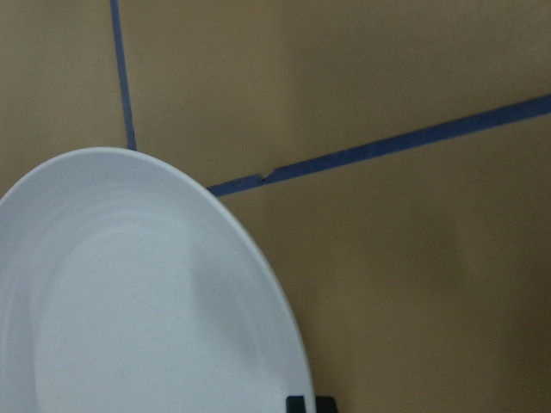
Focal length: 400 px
The picture puts the spot at 512,307 at a depth of 0.212 m.
The distance between the lens and the spot at 374,284 is 0.250 m.
Looking through the camera, the spot at 219,81 is about 0.310 m away.
Between the spot at 91,34 and the spot at 421,380, the object deeper in the scene is the spot at 91,34.
The spot at 273,219 sits 0.282 m from the camera.
